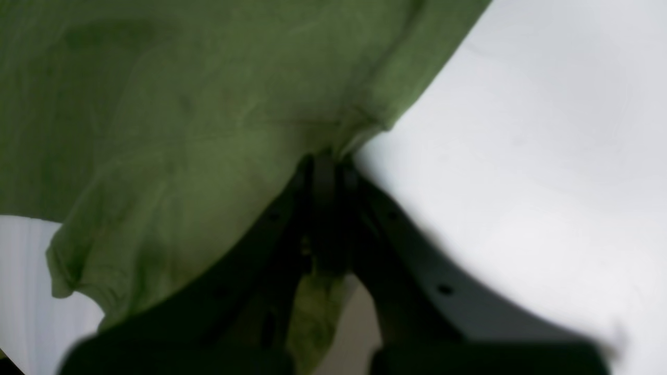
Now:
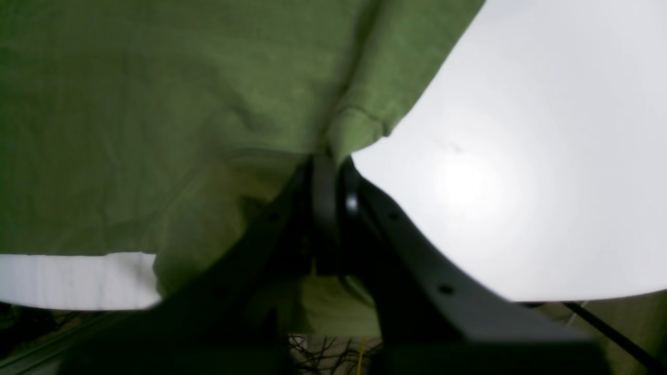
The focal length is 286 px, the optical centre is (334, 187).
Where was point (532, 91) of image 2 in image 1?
out of view
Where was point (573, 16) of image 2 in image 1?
out of view
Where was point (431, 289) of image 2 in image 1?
on the gripper
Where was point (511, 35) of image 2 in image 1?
out of view
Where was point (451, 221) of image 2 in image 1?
out of view
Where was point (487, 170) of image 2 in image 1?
out of view
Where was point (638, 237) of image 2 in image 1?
out of view
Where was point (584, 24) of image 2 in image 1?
out of view
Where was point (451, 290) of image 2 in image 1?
on the gripper
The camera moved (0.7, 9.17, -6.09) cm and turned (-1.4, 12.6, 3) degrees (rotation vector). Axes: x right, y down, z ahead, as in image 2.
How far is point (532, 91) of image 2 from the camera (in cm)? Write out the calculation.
Match in image 1: out of view, so can't triangulate
Depth by eye ~ 17.1 cm
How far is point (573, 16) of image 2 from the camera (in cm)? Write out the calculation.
Match in image 1: out of view, so can't triangulate
Depth by eye ~ 16.3 cm
